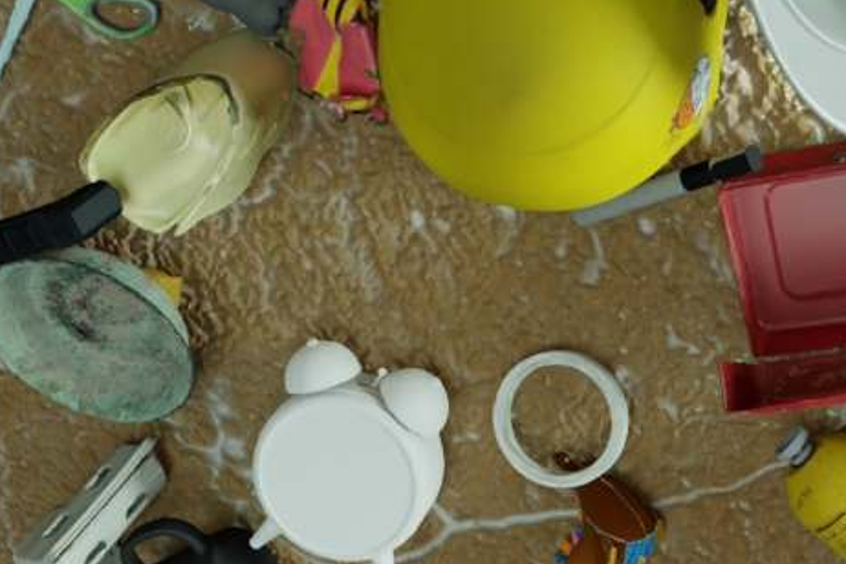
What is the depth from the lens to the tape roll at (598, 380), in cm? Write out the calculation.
Edges: (563, 350), (563, 489)
Physical size across the view: about 9.4 cm
Apparent size = 489 - 350 = 139 px
Focal length: about 1680 px
Depth = focal length * physical size / apparent size = 1680 * 9.4 / 139 = 113.6 cm
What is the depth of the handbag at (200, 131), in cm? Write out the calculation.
Edges: (120, 214), (292, 60)
Physical size across the view: about 14.3 cm
Apparent size = sqrt((292 - 120)^2 + (214 - 60)^2) = 231 px
Depth = focal length * physical size / apparent size = 1680 * 14.3 / 231 = 104.0 cm
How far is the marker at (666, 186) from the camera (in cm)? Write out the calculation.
Edges: (573, 217), (762, 154)
Physical size across the view: about 12.2 cm
Apparent size = sqrt((762 - 573)^2 + (217 - 154)^2) = 199 px
Depth = focal length * physical size / apparent size = 1680 * 12.2 / 199 = 103.0 cm
